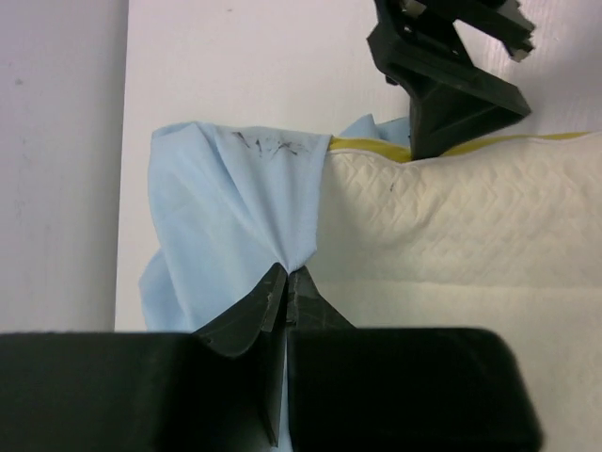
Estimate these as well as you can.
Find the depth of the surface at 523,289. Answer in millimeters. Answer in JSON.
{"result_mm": 279}
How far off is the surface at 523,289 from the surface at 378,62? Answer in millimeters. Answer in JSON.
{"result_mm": 214}
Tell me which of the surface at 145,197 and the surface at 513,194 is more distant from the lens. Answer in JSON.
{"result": "surface at 145,197"}
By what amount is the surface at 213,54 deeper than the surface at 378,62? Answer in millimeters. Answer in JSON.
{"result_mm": 323}
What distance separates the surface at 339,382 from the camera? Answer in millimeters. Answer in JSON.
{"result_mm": 31}
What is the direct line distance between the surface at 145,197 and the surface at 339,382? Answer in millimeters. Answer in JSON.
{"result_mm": 592}
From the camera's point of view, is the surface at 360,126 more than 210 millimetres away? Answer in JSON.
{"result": true}
